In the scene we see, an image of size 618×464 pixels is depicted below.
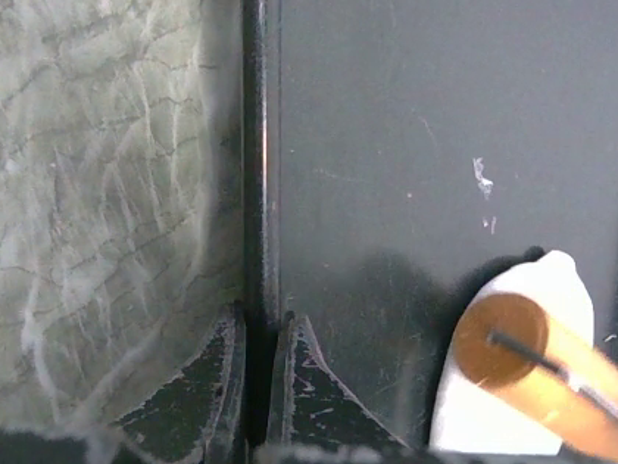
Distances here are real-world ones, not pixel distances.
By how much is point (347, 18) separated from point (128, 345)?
3.68 inches

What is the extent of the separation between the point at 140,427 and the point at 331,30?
0.358 feet

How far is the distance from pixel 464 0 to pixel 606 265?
131 mm

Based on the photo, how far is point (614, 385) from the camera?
0.192 meters

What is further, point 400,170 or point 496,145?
point 496,145

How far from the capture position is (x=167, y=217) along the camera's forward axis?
139mm

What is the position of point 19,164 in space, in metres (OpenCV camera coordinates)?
(-0.055, -0.013, 0.119)

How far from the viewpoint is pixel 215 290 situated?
15.1 centimetres

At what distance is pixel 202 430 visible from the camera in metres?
0.078

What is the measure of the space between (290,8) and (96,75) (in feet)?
0.158

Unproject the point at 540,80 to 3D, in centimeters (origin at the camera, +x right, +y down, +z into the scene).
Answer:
(7.5, -4.9, 20.7)

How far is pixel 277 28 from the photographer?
0.128m

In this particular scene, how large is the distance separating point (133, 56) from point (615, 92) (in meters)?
0.183

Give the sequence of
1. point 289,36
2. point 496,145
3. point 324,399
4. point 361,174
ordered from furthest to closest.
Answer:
point 496,145 → point 361,174 → point 289,36 → point 324,399

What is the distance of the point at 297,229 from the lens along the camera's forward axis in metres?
0.159

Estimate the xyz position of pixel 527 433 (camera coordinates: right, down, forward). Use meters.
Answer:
(0.078, 0.072, 0.225)

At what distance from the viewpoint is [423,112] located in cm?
17.8

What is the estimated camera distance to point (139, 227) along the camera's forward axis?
0.136 metres

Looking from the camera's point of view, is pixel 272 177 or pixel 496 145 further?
pixel 496 145

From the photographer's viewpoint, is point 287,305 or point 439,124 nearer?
point 287,305

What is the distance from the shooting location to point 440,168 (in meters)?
0.186

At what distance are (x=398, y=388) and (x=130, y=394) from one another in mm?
85

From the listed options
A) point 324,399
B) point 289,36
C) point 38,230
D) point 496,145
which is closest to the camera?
point 324,399
